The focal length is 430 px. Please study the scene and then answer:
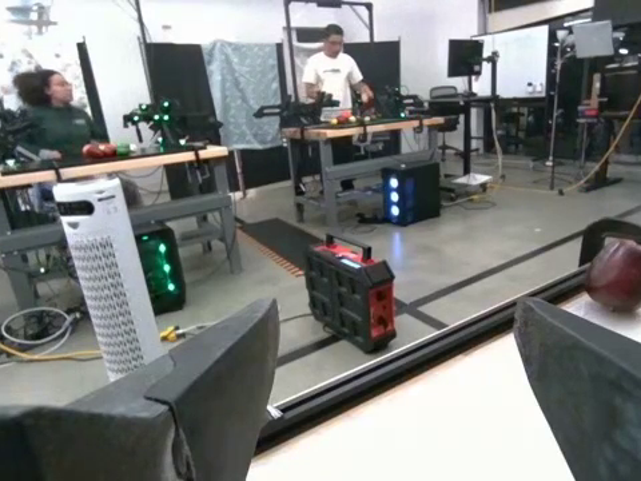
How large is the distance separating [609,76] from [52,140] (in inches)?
173.86

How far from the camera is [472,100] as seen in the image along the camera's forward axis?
13.046 ft

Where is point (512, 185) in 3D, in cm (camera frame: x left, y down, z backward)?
(-200.9, -58.1, -437.2)

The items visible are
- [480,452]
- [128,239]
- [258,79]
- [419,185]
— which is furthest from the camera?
[258,79]

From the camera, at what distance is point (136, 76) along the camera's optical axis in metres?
4.326

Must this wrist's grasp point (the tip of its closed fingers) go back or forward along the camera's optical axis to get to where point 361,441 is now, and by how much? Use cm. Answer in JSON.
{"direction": "forward", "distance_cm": 21.0}

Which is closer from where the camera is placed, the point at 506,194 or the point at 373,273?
the point at 373,273

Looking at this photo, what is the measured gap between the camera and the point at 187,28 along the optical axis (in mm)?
4407

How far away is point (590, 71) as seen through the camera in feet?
12.835

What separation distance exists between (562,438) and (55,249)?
2.945 meters

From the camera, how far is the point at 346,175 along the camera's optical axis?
3382 mm

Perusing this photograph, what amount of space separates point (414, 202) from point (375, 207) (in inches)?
14.41

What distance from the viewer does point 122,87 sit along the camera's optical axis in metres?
4.277

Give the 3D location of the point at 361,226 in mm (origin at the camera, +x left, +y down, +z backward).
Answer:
(-343, -115, -3565)

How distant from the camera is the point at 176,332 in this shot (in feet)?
7.363

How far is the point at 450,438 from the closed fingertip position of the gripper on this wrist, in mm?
249

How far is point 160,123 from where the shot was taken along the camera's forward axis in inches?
106.09

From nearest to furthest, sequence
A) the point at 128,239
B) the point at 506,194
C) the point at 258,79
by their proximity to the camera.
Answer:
the point at 128,239 → the point at 506,194 → the point at 258,79

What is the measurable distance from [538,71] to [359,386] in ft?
16.012

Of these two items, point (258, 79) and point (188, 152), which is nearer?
point (188, 152)

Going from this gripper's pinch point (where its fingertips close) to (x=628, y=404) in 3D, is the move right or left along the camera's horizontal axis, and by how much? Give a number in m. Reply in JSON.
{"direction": "right", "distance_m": 0.029}

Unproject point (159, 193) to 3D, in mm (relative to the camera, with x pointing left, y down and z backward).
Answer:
(1014, -301, -2839)

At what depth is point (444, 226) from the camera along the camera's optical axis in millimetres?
3360

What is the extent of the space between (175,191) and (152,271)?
0.595m

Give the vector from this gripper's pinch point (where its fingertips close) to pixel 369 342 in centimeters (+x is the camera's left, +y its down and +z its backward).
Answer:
(-19.0, 41.2, -170.9)

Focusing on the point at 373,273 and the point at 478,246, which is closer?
the point at 373,273

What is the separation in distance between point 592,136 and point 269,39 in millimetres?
3554
